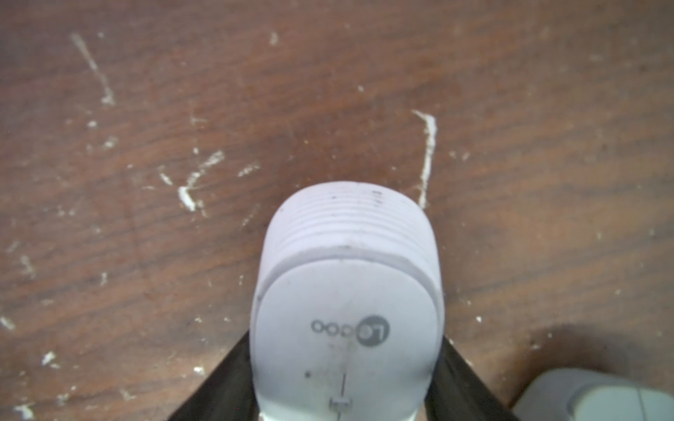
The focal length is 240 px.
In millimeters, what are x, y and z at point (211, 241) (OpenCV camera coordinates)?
(-46, 12, 86)

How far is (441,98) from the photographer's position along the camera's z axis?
0.077 m

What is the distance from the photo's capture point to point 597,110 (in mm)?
77

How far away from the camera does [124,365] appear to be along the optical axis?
0.319 feet

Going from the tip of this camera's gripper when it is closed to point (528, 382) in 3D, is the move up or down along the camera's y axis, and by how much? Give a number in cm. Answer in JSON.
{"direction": "down", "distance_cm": 1.9}

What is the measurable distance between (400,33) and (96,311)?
14.5 cm

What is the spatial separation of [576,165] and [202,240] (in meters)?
0.134

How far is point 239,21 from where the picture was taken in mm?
72

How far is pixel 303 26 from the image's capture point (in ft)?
0.237

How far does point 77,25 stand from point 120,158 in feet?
0.124

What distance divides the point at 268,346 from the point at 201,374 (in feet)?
0.183

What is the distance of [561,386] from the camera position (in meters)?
0.091

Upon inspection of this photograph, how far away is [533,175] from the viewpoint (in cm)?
8.2

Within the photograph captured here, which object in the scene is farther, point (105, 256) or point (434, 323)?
point (105, 256)

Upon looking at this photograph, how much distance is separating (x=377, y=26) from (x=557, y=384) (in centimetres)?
14.0

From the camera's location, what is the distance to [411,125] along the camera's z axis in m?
0.078

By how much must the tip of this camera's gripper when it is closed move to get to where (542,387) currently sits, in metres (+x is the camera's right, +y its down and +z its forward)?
(0.084, 0.018, 0.001)

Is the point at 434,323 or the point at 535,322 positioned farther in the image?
the point at 535,322

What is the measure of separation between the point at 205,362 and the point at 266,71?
107 millimetres

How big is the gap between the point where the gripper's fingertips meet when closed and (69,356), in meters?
0.110

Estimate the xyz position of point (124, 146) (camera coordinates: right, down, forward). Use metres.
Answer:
(-0.071, -0.019, 0.079)

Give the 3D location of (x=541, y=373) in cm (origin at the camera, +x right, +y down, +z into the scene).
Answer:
(8.6, 6.5, 9.9)

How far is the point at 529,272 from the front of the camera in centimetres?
8.9

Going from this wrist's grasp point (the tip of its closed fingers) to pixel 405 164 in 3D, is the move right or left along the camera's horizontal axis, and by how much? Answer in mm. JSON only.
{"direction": "right", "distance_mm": 23}
